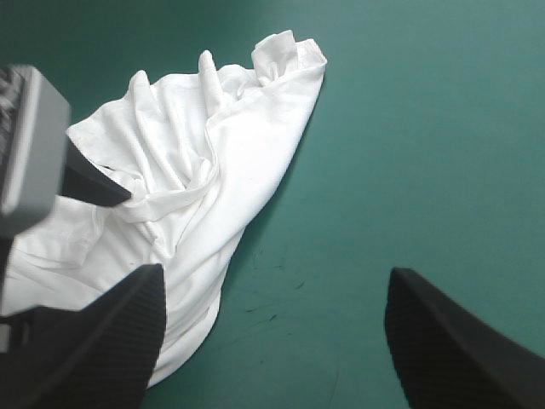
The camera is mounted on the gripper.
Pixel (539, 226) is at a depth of 36.0 cm.
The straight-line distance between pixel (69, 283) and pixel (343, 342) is 22.1 cm.
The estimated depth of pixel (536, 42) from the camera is 48.8 cm.
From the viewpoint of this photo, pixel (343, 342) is 31.7 cm away.
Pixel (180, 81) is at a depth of 47.2 cm.
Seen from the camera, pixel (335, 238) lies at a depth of 36.4 cm.
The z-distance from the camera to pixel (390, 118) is 43.6 cm.
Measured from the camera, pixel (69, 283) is 34.0 cm away.
